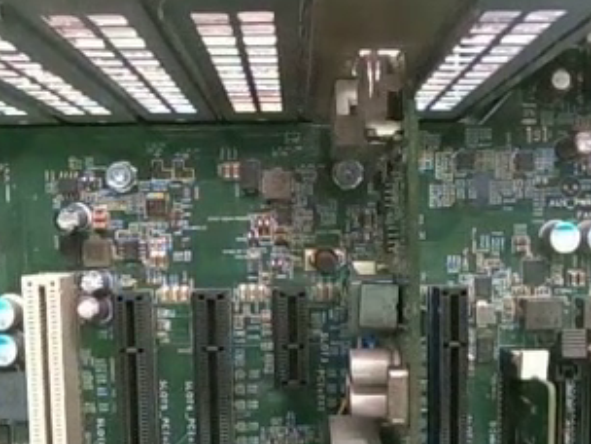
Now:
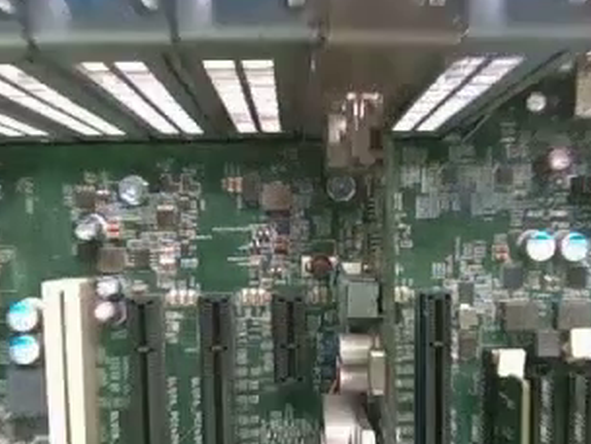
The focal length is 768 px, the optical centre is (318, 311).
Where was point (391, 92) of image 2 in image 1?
[411, 52]
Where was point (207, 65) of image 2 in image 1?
[198, 23]
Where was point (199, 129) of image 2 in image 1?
[192, 108]
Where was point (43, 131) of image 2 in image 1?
[20, 109]
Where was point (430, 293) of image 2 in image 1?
[445, 288]
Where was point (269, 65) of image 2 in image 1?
[269, 20]
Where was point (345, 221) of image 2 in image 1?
[351, 210]
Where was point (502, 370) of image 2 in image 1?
[525, 373]
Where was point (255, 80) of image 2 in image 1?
[255, 49]
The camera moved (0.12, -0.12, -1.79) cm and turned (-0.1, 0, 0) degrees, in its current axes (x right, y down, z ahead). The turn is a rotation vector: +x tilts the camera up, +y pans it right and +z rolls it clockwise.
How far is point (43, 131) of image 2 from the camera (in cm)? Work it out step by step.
Same point in image 1: (20, 109)
Lens distortion: small
Corrected for the turn = (20, 109) rotated by (0.1, 0, 0) degrees = (20, 108)
Disparity in x = 20 − 43 = -23 px
Pixels from centre = 20 − 318 = -298 px
Depth = (focal length × move right − pixels from centre × move ahead) / disparity = (768 × 0.12 − (-298) × (-1.79)) / (-23) = (92.16 − 533.42) / (-23) = -441.26 / (-23) = 19.2 cm
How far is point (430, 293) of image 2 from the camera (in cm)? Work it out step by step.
Same point in image 1: (445, 288)
Lens distortion: small
Corrected for the turn = (445, 288) rotated by (0.1, 0, 0) degrees = (445, 287)
Disparity in x = 445 − 430 = 15 px
Pixels from centre = 445 − 318 = 127 px
Depth = (focal length × move right − pixels from centre × move ahead) / disparity = (768 × 0.12 − 127 × (-1.79)) / 15 = (92.16 − (-227.33)) / 15 = 319.49 / 15 = 21.3 cm
